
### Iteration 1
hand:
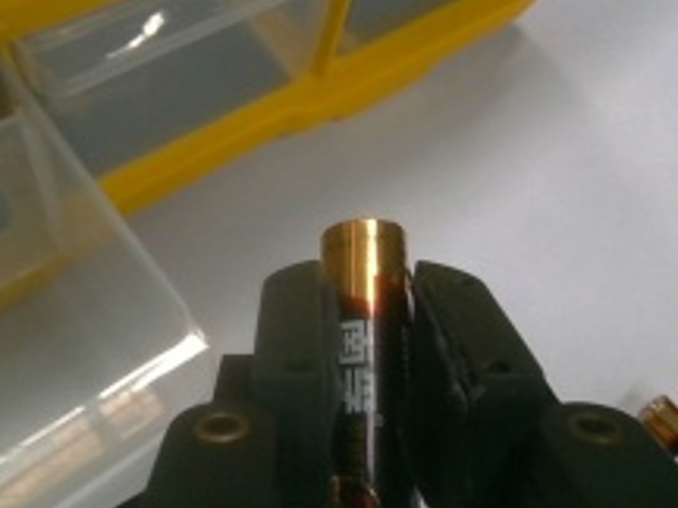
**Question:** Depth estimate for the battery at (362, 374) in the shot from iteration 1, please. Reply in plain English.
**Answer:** About 9.4 centimetres.


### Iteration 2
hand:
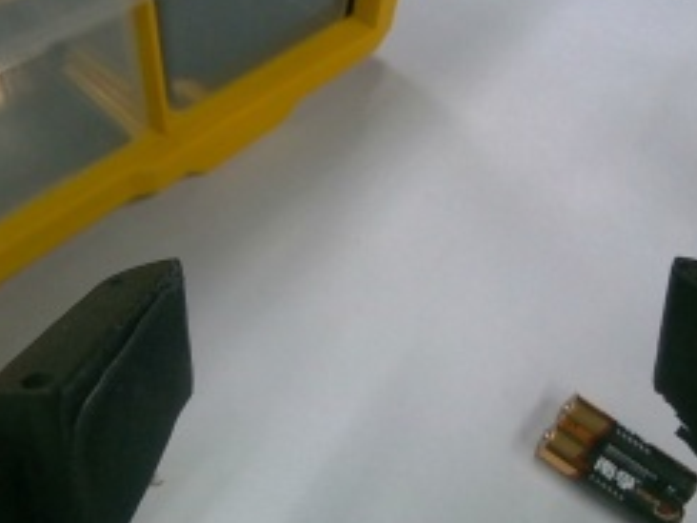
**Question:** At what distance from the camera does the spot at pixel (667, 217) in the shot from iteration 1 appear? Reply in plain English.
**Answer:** Somewhere near 32.4 centimetres.

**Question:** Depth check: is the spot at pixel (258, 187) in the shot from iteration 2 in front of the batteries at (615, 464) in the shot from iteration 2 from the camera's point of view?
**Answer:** no


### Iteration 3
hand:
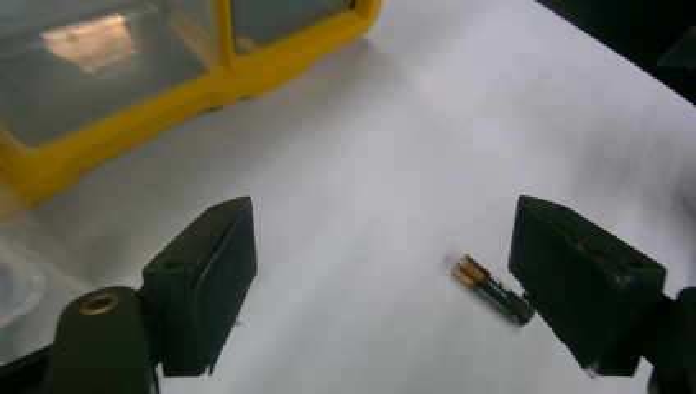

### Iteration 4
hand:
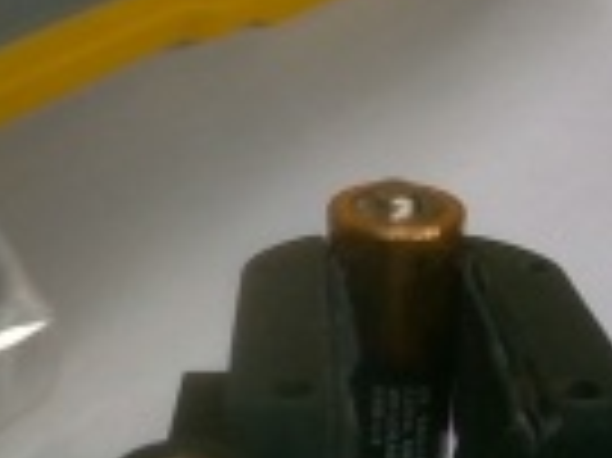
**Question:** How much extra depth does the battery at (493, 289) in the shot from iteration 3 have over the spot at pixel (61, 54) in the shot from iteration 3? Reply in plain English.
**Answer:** That's about 5.5 centimetres.

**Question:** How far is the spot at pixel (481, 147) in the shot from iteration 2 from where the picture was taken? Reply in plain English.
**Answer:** Depth: 30.2 centimetres.

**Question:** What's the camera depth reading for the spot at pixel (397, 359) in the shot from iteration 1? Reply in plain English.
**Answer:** Roughly 9.7 centimetres from the viewpoint.

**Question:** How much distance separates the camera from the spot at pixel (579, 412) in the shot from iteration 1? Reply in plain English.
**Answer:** Its depth is about 7.2 centimetres.

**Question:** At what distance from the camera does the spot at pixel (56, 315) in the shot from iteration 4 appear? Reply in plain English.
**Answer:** About 23.9 centimetres from the camera.

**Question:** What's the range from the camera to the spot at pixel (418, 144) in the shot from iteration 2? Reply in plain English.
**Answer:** It's 29.6 centimetres away.

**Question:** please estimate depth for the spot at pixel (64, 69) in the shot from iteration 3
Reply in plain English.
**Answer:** About 15.2 centimetres from the camera.

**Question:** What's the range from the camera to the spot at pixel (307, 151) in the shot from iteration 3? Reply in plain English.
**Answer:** It's about 23.4 centimetres away.

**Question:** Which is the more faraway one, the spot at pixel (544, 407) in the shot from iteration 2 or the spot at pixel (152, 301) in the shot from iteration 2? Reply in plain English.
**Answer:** The spot at pixel (544, 407) in the shot from iteration 2 is the farther one.

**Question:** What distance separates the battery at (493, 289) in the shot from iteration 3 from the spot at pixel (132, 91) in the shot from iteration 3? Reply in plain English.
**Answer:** Roughly 22.4 centimetres.

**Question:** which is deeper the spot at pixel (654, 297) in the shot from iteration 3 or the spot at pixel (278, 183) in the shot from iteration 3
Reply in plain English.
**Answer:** I think the spot at pixel (278, 183) in the shot from iteration 3.

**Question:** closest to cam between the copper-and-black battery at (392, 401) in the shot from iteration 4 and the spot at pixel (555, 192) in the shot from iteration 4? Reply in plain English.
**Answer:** Closer: the copper-and-black battery at (392, 401) in the shot from iteration 4

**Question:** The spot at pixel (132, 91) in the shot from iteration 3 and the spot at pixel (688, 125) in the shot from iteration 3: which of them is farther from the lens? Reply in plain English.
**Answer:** I think the spot at pixel (688, 125) in the shot from iteration 3.

